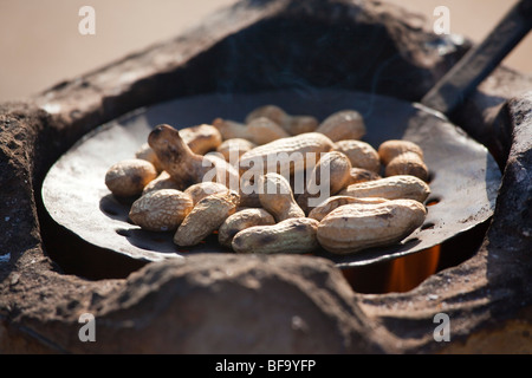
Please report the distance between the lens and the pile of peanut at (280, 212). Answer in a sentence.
I'd estimate 331 millimetres.
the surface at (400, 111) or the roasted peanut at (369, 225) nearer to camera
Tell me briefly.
Going with the roasted peanut at (369, 225).
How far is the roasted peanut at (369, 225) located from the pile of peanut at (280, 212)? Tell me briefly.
Close to 36 millimetres.
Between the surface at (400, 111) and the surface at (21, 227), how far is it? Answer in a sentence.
It's about 167 millimetres.
